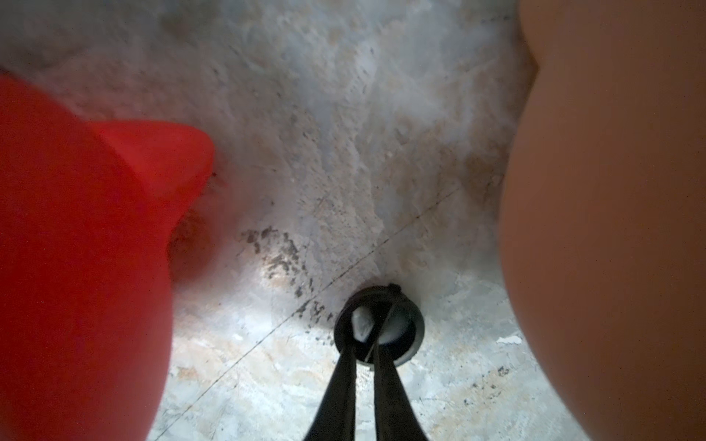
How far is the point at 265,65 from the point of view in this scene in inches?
2.91

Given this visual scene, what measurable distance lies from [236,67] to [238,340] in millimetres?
94

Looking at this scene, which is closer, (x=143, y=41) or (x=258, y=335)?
(x=143, y=41)

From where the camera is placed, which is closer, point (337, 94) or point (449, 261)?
point (337, 94)

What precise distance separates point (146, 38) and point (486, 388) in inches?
7.18

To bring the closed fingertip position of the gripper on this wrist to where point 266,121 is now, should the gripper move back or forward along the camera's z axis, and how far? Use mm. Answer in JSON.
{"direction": "back", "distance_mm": 17}

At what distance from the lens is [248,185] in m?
0.084

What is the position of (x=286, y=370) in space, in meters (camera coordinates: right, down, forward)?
(-0.032, 0.063, 0.109)

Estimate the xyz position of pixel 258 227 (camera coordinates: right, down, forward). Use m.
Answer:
(-0.036, 0.003, 0.088)

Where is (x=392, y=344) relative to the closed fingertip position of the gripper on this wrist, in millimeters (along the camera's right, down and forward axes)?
(13, 0, 10)

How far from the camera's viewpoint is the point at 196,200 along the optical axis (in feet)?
0.275

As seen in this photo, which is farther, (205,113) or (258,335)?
(258,335)

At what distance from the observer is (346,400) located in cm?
7.0

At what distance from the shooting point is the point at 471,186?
0.090 meters

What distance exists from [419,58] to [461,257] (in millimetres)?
68

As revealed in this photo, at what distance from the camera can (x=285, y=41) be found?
7.2cm

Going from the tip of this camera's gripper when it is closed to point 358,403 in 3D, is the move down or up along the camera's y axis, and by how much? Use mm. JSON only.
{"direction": "down", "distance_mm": 31}

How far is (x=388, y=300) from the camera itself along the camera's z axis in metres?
0.098

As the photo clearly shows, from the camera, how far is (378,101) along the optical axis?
79 millimetres

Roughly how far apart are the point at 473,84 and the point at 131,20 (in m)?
0.101

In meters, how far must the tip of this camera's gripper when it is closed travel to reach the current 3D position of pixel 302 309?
0.029

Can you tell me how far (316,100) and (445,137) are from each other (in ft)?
0.145

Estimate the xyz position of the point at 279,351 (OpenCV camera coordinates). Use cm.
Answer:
(-3.4, 5.3, 10.5)

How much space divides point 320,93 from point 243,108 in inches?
0.96

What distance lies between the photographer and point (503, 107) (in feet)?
0.270
